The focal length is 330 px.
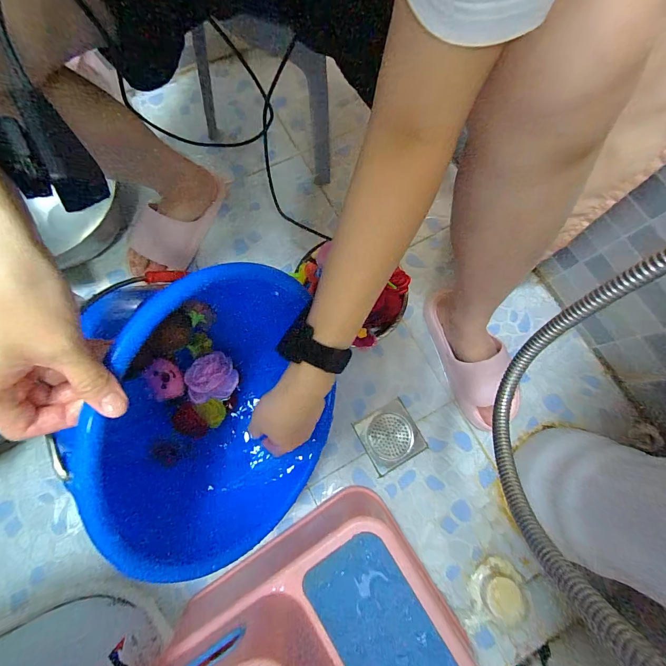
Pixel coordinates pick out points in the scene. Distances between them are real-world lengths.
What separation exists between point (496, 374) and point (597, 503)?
217 mm

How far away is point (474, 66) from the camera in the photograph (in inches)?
7.81

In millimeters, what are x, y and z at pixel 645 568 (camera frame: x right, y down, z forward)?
(372, 280, 392)

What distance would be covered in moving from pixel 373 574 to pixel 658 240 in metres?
0.565

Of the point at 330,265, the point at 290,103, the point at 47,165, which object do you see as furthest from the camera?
the point at 290,103

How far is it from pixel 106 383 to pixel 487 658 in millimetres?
681

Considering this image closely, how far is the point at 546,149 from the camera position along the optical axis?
253 millimetres

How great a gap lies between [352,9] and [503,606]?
2.702ft

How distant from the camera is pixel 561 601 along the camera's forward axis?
0.521m

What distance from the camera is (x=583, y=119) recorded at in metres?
0.228

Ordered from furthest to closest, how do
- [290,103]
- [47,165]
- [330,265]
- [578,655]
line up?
[290,103], [578,655], [330,265], [47,165]

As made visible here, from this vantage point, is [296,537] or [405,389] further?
[405,389]

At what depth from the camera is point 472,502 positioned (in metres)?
0.562

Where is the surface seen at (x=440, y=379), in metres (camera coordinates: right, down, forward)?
(0.198, 0.086, 0.610)

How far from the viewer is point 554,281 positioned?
0.633 meters

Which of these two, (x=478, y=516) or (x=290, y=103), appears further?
(x=290, y=103)

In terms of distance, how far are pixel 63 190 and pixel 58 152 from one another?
0.077ft

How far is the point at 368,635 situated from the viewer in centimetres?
40.1

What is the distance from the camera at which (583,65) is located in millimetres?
203

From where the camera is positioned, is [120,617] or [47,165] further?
[120,617]

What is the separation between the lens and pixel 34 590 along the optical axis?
515mm

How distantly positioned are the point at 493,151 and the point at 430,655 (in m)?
0.543

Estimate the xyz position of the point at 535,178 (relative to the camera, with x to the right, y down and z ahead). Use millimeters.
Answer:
(168, -129, 274)
